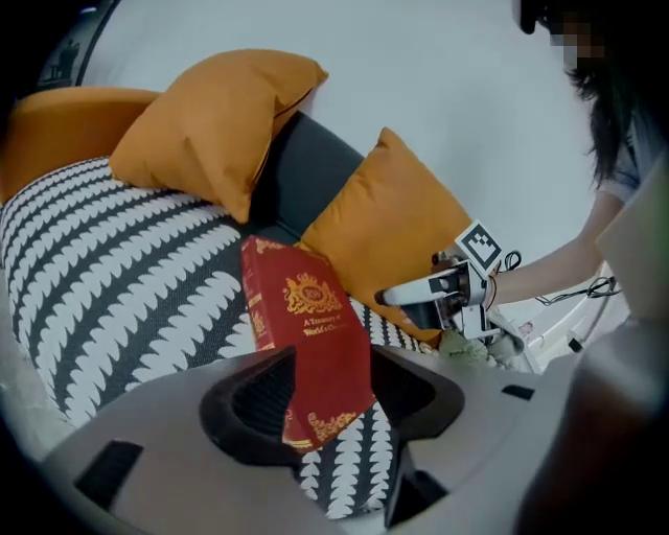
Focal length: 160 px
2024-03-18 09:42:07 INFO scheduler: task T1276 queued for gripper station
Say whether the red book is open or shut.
The red book is shut.
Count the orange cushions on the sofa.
There are two orange cushions on the sofa.
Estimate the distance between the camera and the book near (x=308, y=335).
~18.9 cm
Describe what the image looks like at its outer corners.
Dark, with heavy vignetting
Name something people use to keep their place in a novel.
A bookmark
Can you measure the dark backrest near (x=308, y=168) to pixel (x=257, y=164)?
~18.4 cm
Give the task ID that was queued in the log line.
The queued task ID is T1276.
